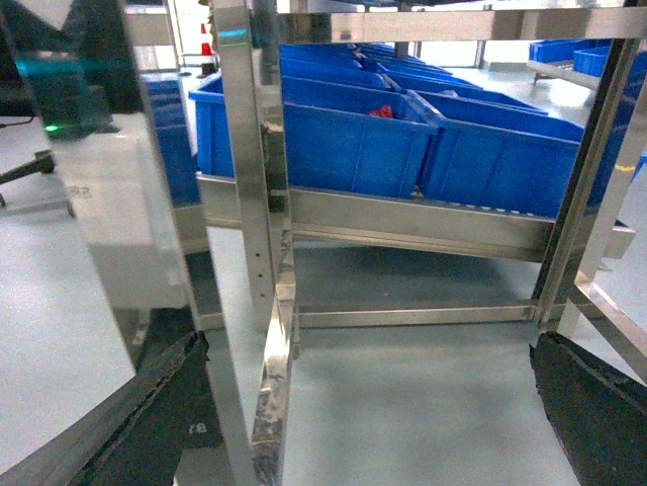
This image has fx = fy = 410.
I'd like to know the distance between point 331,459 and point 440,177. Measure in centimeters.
58.0 centimeters
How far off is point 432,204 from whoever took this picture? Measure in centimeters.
84.0 centimeters
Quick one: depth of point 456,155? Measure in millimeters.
825 millimeters
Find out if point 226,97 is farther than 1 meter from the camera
no
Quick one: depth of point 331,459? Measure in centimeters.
67.0 centimeters
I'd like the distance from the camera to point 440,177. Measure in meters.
0.852 meters
